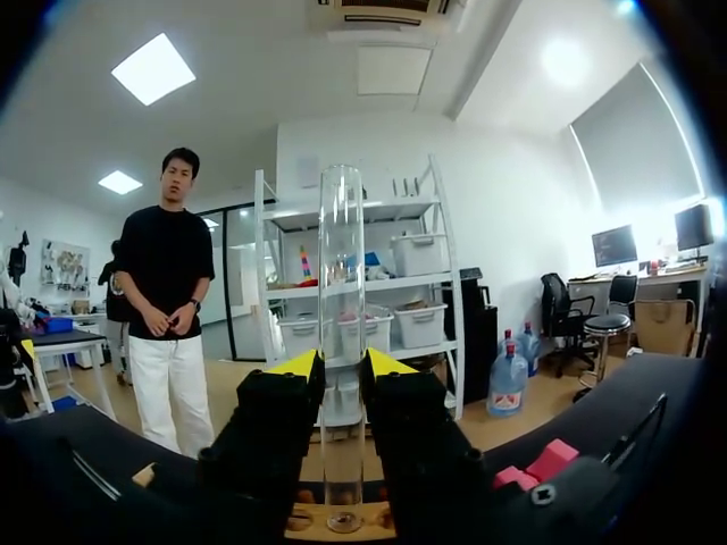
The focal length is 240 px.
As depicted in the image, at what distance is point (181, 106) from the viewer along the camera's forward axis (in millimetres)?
1372

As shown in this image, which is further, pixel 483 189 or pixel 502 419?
pixel 483 189

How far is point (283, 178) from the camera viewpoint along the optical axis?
74.59 inches

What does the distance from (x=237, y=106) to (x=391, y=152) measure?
142.8cm

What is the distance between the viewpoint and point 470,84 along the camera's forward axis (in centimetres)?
139.0

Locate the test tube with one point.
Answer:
(342, 342)

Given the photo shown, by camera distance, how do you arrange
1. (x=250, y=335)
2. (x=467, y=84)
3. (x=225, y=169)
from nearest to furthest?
(x=467, y=84) → (x=225, y=169) → (x=250, y=335)

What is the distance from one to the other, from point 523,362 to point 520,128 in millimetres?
2357

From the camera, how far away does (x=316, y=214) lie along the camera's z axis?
1.446m

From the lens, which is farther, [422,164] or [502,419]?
[422,164]

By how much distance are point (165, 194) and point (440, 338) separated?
162.5 centimetres

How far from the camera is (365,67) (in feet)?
4.395

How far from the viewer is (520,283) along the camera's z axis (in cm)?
171.4

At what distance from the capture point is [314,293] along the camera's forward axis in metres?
1.331

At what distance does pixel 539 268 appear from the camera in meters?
1.706

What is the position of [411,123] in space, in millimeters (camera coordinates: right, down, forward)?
(581, -1303, 1889)

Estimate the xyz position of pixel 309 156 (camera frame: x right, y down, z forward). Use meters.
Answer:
(-0.334, -0.921, 1.882)

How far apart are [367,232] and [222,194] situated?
2535mm
